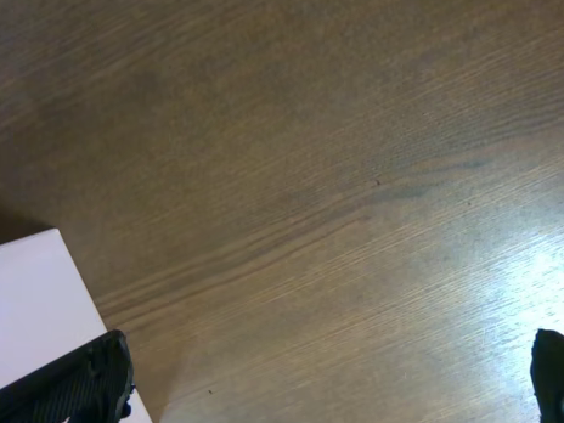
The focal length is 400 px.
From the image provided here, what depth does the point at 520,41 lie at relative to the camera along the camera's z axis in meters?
0.264

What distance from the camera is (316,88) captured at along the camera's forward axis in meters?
0.283

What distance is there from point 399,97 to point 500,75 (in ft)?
0.245

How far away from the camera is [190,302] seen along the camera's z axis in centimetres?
31.7

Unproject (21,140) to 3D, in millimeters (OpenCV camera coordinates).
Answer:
(-192, -53, 310)

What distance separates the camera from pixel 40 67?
300mm

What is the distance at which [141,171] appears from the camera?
30.5cm

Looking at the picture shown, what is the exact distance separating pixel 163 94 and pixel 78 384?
0.819 ft

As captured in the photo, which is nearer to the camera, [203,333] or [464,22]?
[464,22]

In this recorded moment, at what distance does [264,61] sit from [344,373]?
0.248 metres

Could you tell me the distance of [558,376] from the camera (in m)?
0.078

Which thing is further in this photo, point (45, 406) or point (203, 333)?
point (203, 333)

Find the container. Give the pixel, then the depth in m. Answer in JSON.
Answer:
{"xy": [9, 300], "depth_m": 0.252}

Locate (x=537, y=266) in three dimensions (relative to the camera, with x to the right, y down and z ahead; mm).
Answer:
(198, 43, 287)

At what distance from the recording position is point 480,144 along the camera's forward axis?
27.7 centimetres

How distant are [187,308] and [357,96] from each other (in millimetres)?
207

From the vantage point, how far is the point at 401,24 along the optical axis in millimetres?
271
